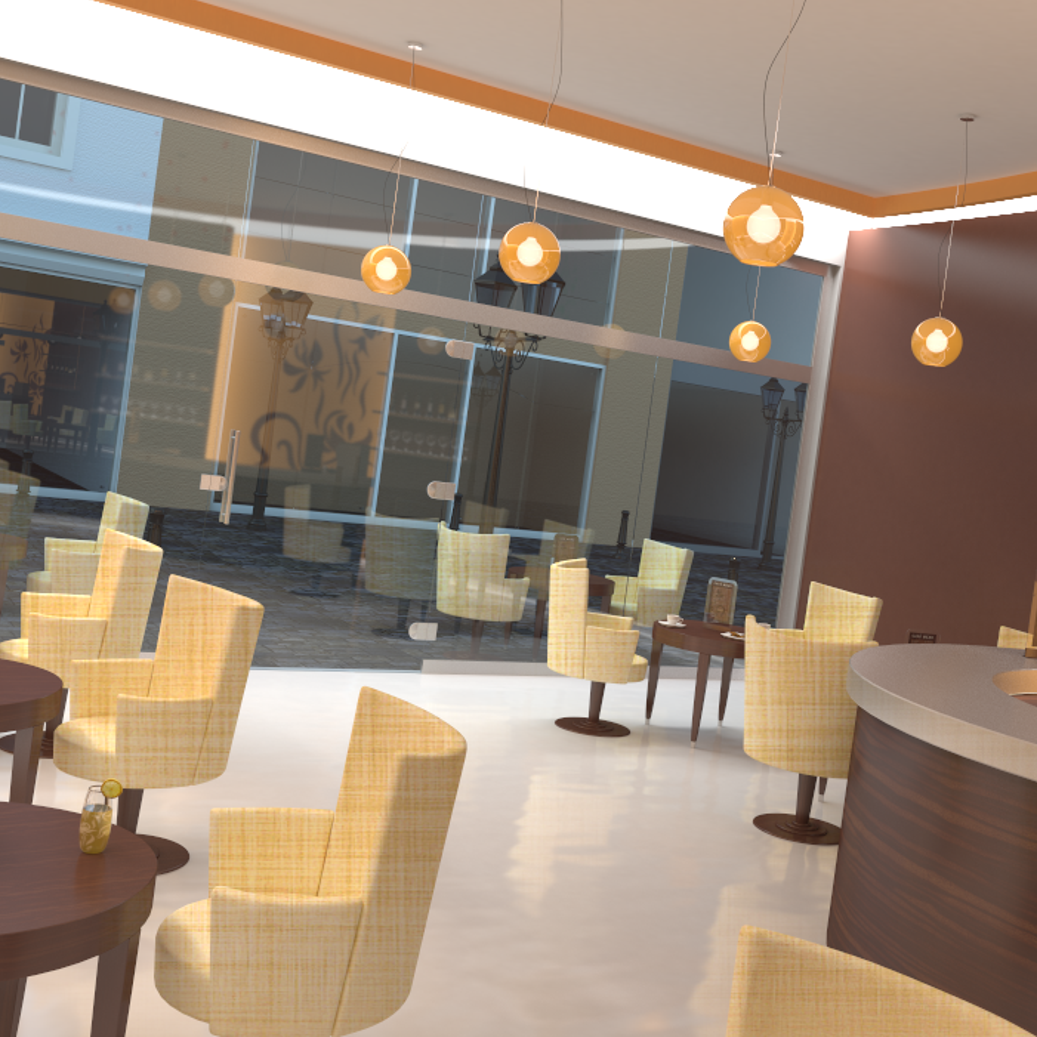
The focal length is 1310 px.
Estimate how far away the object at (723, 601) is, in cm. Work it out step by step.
Edge pixels: (724, 578), (718, 624)
Real span ≈ 30.2 cm
Apparent span = √((724 - 718)² + (624 - 578)²) = 46 px
Distance from the camera = focal length · real span / apparent span = 1310 · 30.2 / 46 = 860.0 cm
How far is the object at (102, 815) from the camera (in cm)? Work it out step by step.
Edge pixels: (110, 779), (87, 853)
Real span ≈ 17.9 cm
Apparent span = √((110 - 87)² + (853 - 779)²) = 77 px
Distance from the camera = focal length · real span / apparent span = 1310 · 17.9 / 77 = 304.5 cm
